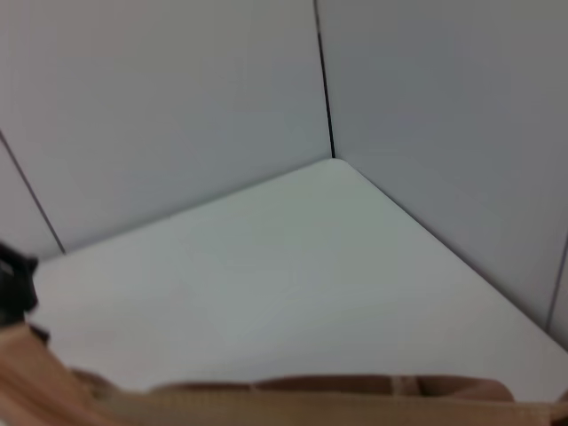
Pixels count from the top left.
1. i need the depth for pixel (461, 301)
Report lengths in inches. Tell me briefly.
The z-distance from the camera to pixel (461, 301) is 21.1 in.
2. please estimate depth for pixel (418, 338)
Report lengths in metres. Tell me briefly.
The distance from the camera to pixel (418, 338) is 0.511 m.
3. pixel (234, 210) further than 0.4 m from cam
yes
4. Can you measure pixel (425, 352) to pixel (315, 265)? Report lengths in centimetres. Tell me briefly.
distance from pixel (425, 352) to pixel (315, 265) is roughly 16.5 cm
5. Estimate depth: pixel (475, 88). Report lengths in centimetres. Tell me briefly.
Pixel (475, 88) is at a depth of 46.4 cm.
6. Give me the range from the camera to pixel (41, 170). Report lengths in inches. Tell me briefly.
Along the camera's viewing axis, pixel (41, 170) is 25.7 in out.
